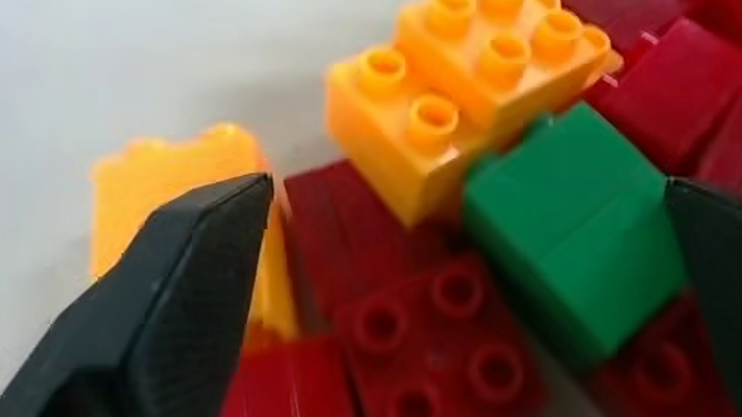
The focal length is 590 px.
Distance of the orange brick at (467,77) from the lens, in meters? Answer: 0.111
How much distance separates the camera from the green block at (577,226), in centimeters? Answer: 10.1
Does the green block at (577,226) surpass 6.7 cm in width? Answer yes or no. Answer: No.
